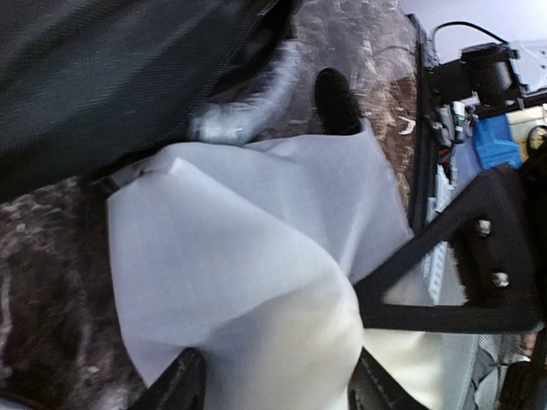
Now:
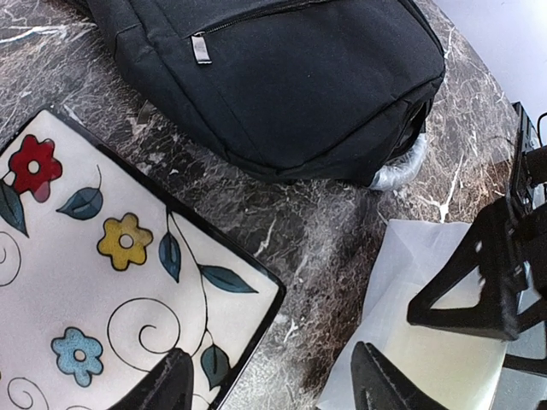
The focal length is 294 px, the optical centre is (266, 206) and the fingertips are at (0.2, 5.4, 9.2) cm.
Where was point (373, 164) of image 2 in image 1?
[181, 104]
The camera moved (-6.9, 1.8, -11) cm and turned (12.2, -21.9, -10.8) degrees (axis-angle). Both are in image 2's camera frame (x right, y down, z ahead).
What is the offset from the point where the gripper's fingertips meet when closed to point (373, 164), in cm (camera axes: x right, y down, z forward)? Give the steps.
In image 1: (181, 104)
Lens distortion: too large to triangulate
Depth by eye ≈ 18.9 cm
Right of the camera ≈ 7.3 cm
Down from the camera ≈ -2.8 cm
Offset = (right, down, depth) - fingertips = (7.3, -2.8, 18.9) - (0.2, 5.4, 9.2) = (7.1, -8.2, 9.7) cm
Would the fingertips close on that exact spot? no
